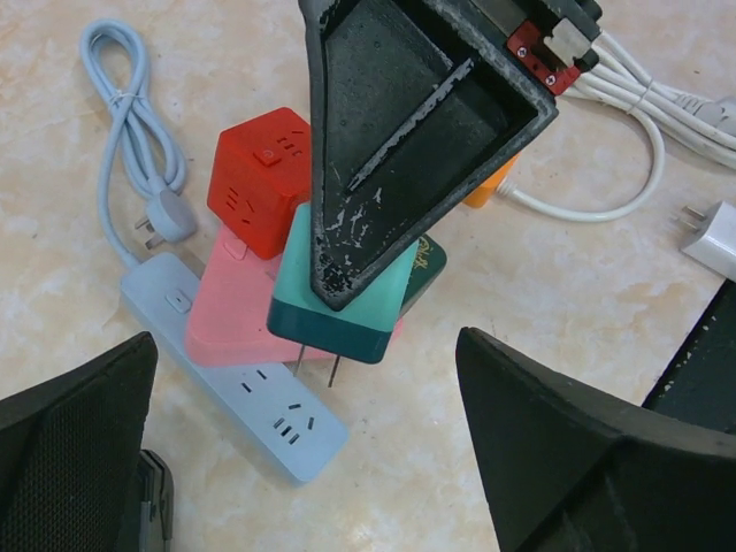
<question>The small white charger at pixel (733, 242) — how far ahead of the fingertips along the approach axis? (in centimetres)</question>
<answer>15.5 cm</answer>
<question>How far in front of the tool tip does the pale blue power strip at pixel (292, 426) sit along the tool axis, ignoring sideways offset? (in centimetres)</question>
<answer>4.0 cm</answer>
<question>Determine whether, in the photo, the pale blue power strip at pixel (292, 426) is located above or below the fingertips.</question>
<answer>below</answer>
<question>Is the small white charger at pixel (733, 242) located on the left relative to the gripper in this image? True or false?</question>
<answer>false</answer>
